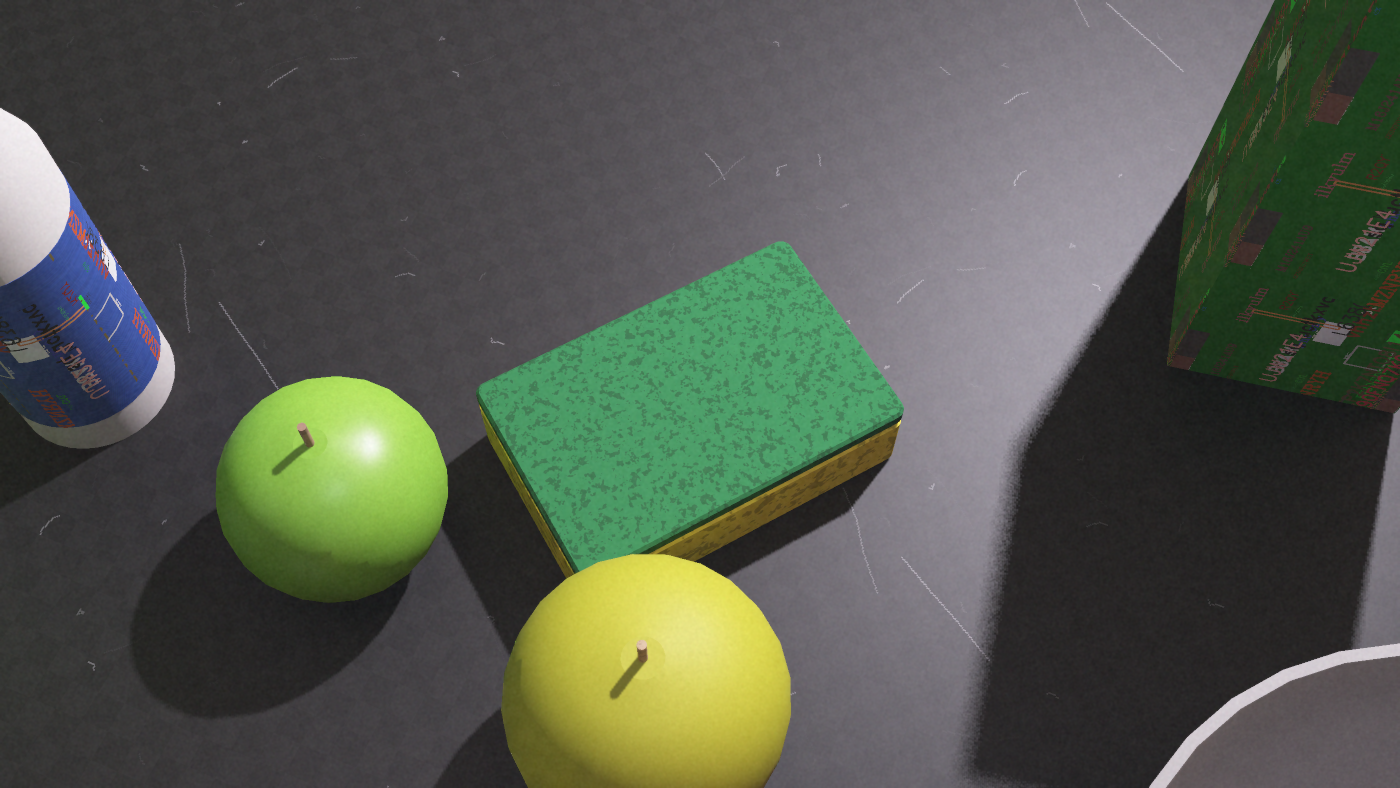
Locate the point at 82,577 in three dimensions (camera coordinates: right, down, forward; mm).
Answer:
(-187, 56, 456)

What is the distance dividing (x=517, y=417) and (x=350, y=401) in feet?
0.17

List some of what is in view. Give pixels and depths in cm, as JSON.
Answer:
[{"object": "sponge", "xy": [691, 416], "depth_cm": 44.6}]

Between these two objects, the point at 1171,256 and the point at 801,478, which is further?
the point at 1171,256

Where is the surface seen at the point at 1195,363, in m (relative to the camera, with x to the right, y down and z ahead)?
(0.160, -0.010, 0.485)

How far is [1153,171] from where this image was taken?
527mm

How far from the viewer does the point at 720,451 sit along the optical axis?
440mm

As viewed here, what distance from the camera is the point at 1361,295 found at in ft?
1.42

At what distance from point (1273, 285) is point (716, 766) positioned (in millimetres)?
216

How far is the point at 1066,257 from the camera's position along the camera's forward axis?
1.674 feet

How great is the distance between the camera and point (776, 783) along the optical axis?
0.43 m

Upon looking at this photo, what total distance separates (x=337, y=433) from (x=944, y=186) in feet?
0.76

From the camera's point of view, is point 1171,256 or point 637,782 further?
point 1171,256

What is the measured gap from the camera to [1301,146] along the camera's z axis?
386mm

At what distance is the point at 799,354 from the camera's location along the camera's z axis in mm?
456

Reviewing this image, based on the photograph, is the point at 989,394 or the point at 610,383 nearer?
the point at 610,383

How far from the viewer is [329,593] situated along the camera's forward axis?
42.1 centimetres

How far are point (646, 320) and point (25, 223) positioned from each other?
17.5 centimetres
